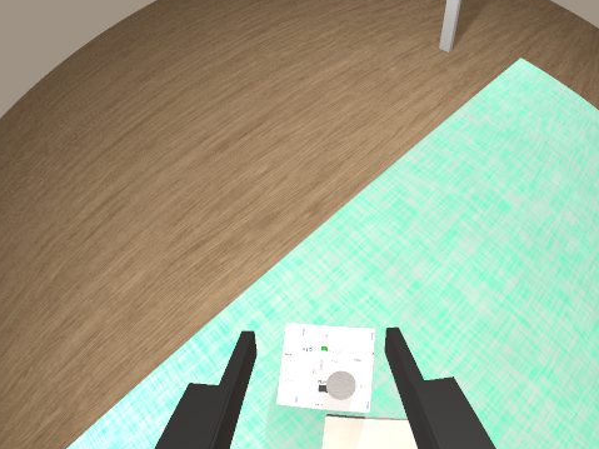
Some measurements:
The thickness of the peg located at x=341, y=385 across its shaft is 0.028 metres.
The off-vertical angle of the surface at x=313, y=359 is 90 deg.
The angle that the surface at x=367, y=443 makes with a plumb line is 90 deg.
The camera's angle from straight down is 30 deg.
